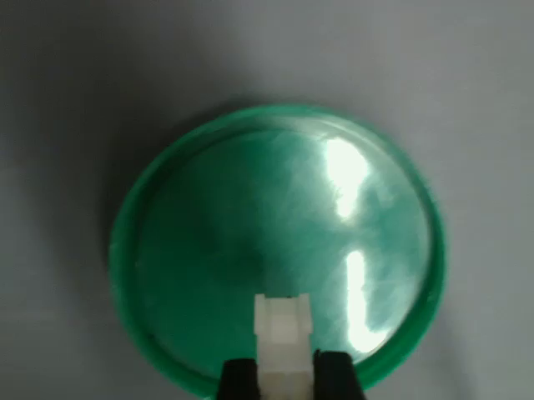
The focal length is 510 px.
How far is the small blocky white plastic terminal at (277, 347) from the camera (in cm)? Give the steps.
Real size ≈ 1.0 cm
Edges: (258, 348), (310, 347)
Apparent size = √((310 - 258)² + (348 - 347)²) = 52 px
Depth = focal length × real size / apparent size = 510 × 1.0 / 52 = 9.8 cm
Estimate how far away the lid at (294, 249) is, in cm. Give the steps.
Real size ≈ 9.2 cm
Edges: (109, 259), (444, 241)
Apparent size = √((444 - 109)² + (259 - 241)²) = 335 px
Depth = focal length × real size / apparent size = 510 × 9.2 / 335 = 14.0 cm
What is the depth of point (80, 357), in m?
0.152
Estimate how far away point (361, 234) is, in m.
0.141
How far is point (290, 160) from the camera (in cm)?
13.4
